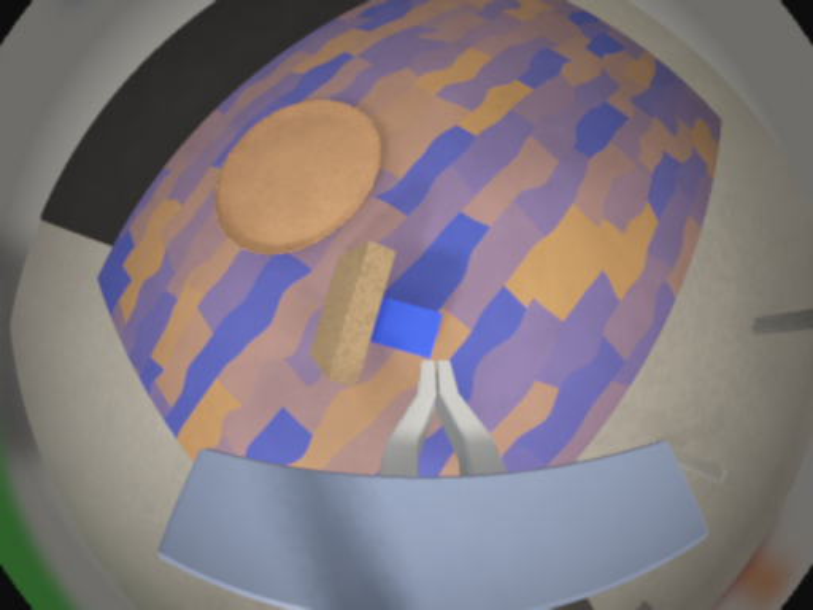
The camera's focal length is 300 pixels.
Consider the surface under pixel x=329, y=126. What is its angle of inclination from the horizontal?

approx. 0°

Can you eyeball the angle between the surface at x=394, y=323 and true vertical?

approx. 90°

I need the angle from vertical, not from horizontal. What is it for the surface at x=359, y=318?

approx. 58°

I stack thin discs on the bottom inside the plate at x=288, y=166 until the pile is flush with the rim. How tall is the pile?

approx. 1.5 cm

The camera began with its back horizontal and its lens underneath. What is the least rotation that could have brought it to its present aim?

approx. 8°

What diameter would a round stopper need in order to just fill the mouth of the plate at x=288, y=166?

approx. 26.6 cm

